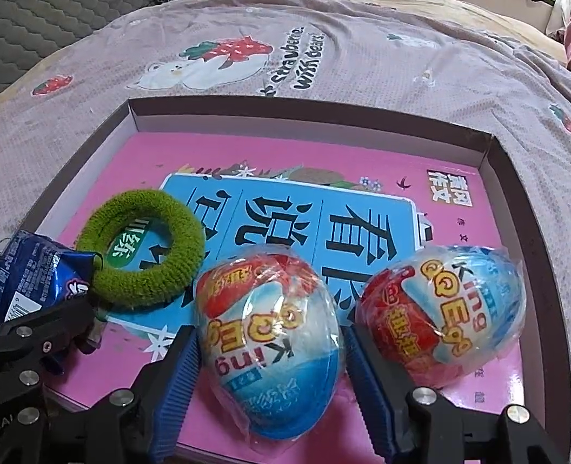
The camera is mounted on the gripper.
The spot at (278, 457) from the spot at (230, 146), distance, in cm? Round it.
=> About 21 cm apart.
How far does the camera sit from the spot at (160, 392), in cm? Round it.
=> Roughly 7 cm from the viewpoint.
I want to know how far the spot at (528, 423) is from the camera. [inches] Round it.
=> It's roughly 2 in from the lens.
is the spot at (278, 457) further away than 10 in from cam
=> Nope
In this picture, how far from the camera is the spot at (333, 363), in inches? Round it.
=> The camera is 4 in from the spot at (333, 363).
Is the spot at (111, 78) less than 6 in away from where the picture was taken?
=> Nope
